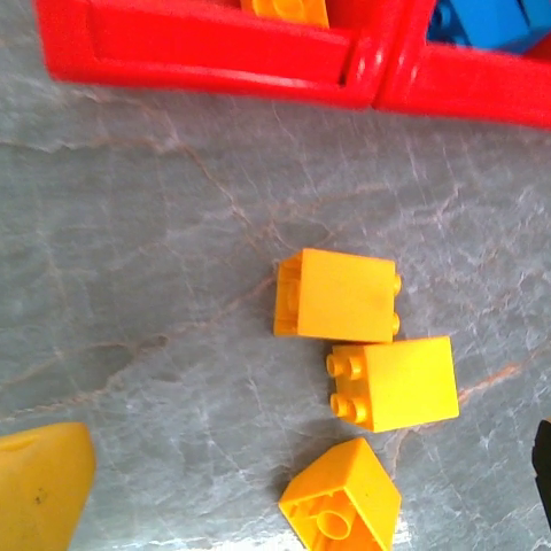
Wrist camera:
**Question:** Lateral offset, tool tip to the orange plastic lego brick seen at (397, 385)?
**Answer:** Right: 3.3cm

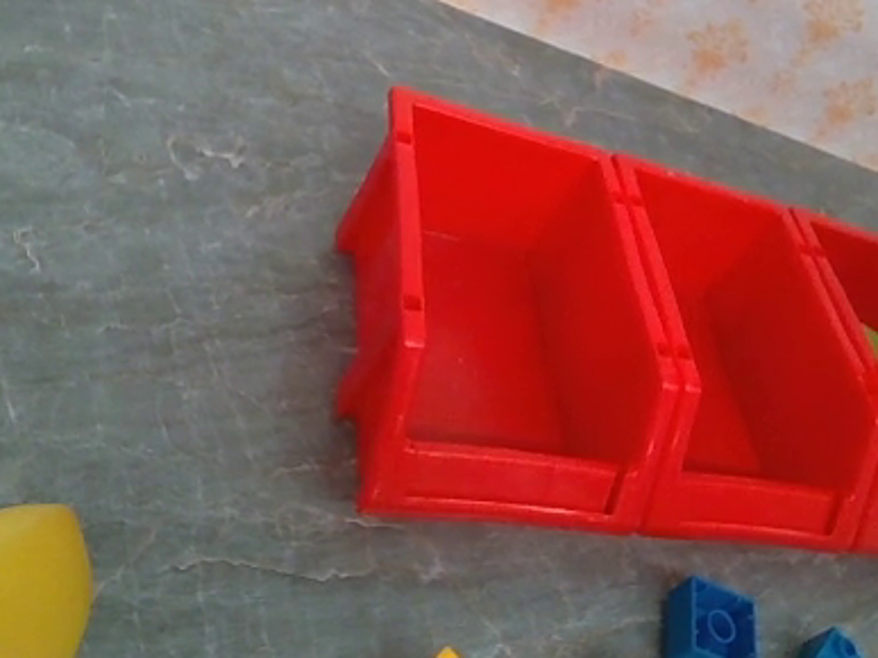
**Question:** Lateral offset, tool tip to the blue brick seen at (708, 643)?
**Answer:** Right: 7.7cm

